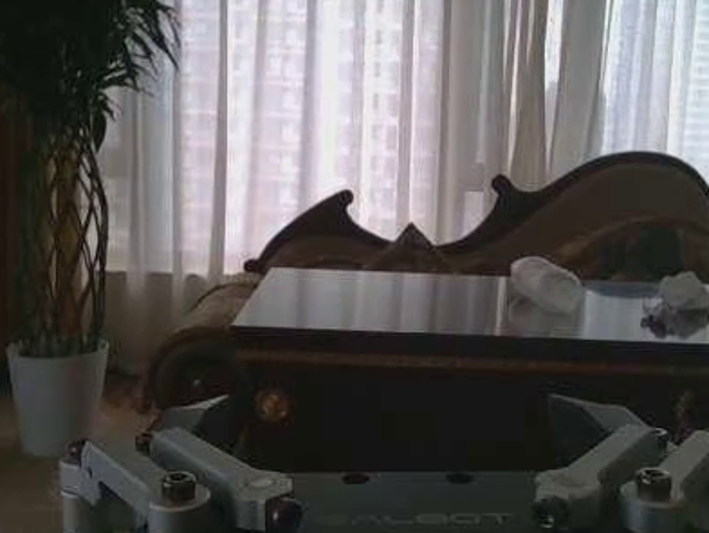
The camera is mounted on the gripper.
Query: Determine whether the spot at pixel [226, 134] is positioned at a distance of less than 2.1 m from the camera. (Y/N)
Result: N.
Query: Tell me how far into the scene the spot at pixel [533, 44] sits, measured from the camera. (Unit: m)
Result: 2.97
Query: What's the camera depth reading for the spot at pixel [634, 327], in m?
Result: 0.93
